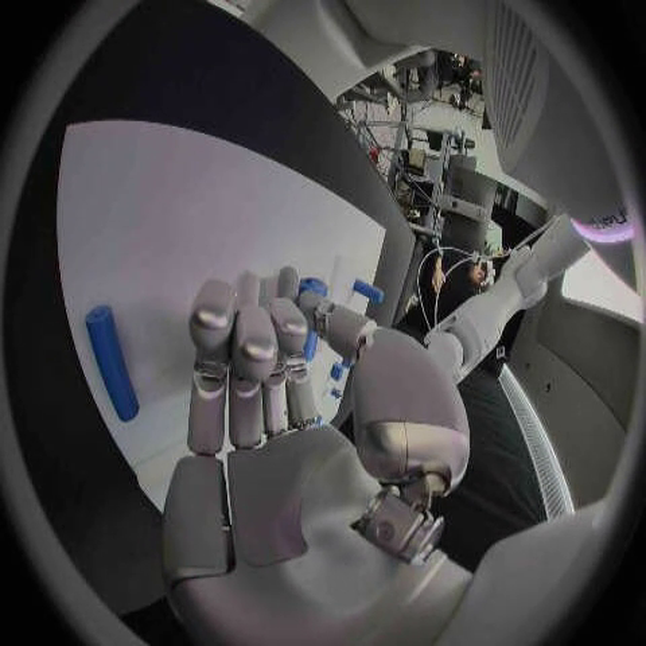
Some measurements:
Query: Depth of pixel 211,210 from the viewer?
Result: 8.7 centimeters
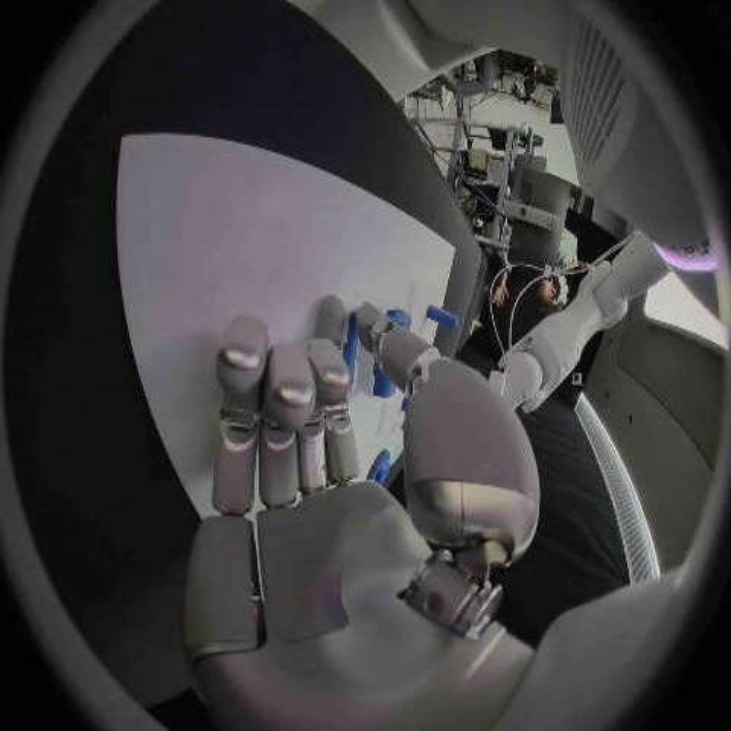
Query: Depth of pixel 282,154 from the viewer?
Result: 7.4 centimeters
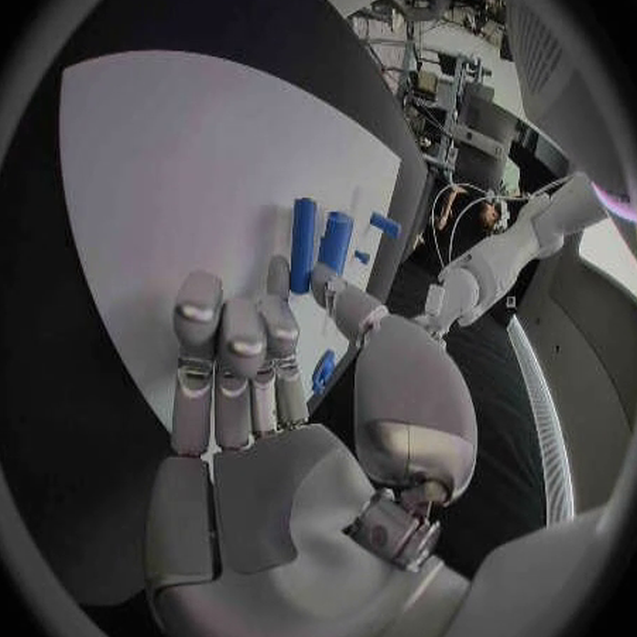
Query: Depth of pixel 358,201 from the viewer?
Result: 20.7 centimeters
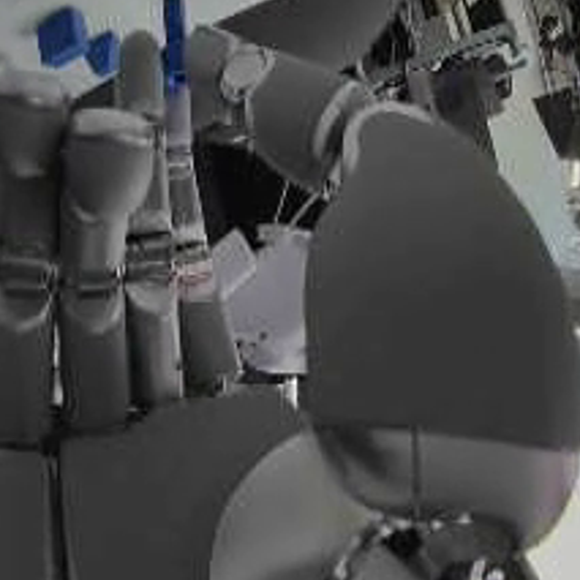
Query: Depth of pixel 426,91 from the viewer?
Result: 112.7 centimeters
